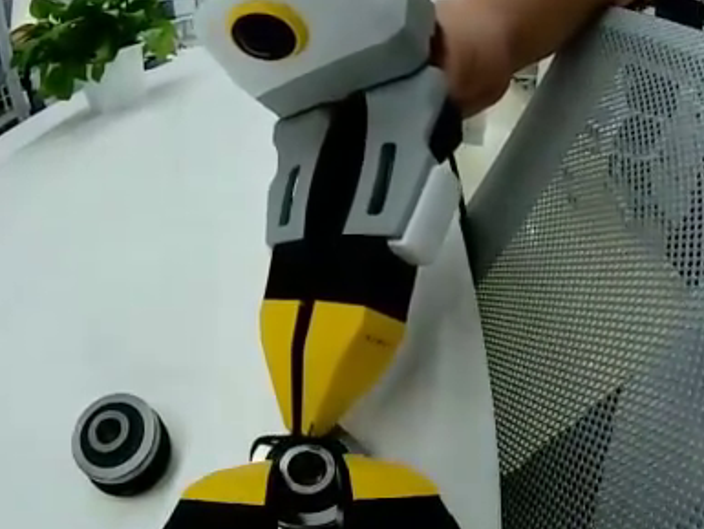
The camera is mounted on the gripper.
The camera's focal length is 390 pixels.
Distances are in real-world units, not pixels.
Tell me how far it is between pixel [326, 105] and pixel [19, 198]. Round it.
~45 centimetres.

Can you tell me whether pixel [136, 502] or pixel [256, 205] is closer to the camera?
Pixel [136, 502].

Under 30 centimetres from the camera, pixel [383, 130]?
Yep.

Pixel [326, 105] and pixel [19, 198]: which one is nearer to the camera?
Pixel [326, 105].

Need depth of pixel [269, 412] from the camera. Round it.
~15 centimetres.

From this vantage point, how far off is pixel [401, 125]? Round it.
~12 centimetres.

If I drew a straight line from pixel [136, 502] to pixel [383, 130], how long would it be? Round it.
~17 centimetres.

